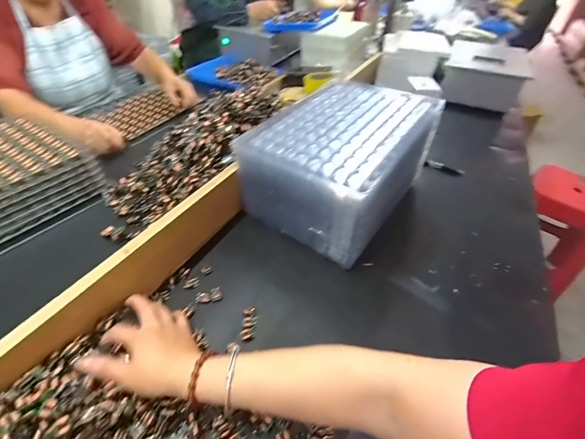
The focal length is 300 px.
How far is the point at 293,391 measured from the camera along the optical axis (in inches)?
11.04

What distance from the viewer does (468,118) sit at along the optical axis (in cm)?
101.8

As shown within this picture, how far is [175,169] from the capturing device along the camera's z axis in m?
0.593

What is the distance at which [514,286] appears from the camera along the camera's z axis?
1.650 ft

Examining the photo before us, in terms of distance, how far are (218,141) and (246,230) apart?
0.199m

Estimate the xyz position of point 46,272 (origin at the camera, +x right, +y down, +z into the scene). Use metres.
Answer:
(-0.613, 0.131, 0.740)

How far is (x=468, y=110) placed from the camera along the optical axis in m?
1.016

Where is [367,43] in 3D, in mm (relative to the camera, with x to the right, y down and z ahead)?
(370, -868, 1462)

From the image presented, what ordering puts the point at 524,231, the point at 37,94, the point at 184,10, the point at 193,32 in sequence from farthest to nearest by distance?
1. the point at 193,32
2. the point at 184,10
3. the point at 37,94
4. the point at 524,231

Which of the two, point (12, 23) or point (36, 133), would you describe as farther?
point (12, 23)

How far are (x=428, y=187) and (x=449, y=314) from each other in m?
0.394

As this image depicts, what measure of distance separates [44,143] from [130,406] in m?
0.534

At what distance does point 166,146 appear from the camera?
65.2cm

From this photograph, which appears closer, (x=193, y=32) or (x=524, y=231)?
(x=524, y=231)

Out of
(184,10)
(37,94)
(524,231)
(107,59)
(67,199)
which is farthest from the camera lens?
(184,10)

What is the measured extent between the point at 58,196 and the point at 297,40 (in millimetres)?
1078

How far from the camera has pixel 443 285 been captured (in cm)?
50.3

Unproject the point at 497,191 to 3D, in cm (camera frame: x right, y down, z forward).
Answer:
(49.0, -6.7, 70.9)

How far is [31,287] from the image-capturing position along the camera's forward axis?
2.362ft

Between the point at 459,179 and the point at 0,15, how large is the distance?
119.1 cm

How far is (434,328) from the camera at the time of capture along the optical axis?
0.476 meters

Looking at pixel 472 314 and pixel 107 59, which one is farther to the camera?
pixel 107 59

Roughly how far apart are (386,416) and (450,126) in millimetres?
1061
